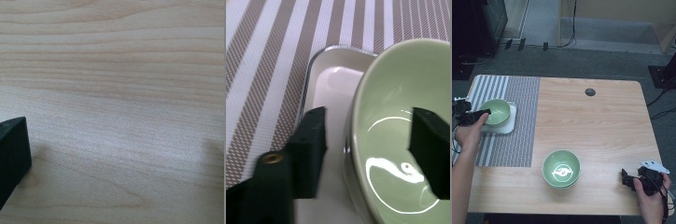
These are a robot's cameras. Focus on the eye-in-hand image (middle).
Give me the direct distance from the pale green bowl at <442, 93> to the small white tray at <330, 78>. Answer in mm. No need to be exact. ~84 mm.
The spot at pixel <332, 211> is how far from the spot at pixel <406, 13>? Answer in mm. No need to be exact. ~223 mm.
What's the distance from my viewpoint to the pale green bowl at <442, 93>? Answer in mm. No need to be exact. ~139 mm.
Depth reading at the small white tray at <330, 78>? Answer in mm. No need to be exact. ~161 mm.
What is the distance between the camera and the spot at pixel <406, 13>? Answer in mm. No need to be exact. ~232 mm.
